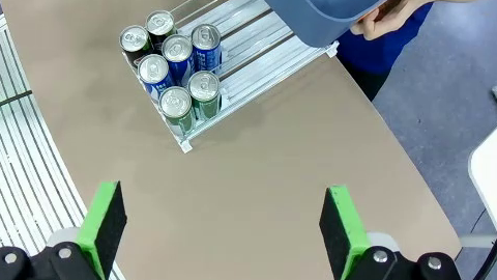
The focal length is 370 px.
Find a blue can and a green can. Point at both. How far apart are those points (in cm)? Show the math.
Blue can: at (153, 68), depth ≈ 60.6 cm
Green can: at (204, 84), depth ≈ 59.8 cm
Offset across the image ≈ 8.8 cm
Depth offset = 60.6 − 59.8 = 0.8 cm
Straight-line distance = √(offset across the image² + depth offset²) = √(8.8² + 0.8²) = 8.8 cm
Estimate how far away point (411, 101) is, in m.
1.677
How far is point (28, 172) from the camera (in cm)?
82.0
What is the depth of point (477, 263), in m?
1.393
